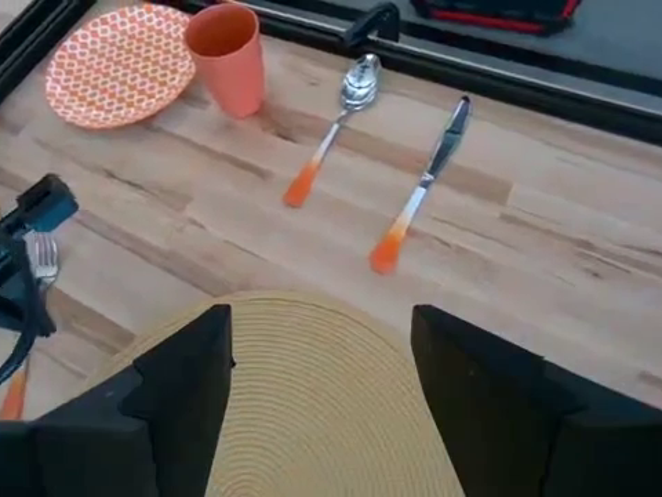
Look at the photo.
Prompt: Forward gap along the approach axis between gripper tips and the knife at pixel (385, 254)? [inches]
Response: 12.2 inches from the fingertips.

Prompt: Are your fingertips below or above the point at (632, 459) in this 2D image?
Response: In the 2D image, the fingertips are above the point at (632, 459).

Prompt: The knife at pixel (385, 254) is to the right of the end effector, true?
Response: yes

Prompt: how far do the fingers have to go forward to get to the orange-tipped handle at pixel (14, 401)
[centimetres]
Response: That'd be 25.4 centimetres.

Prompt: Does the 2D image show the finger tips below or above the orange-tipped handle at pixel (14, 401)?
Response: The finger tips appear above the orange-tipped handle at pixel (14, 401) in the 2D image.

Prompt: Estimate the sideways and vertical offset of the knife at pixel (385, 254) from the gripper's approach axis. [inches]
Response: The alignment correction needed for the knife at pixel (385, 254) in gripper coordinates is 3.3 inches right and 4.0 inches down.

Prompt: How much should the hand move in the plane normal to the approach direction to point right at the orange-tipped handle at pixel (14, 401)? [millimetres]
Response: It's 271 millimetres left and 229 millimetres down in the gripper's frame.

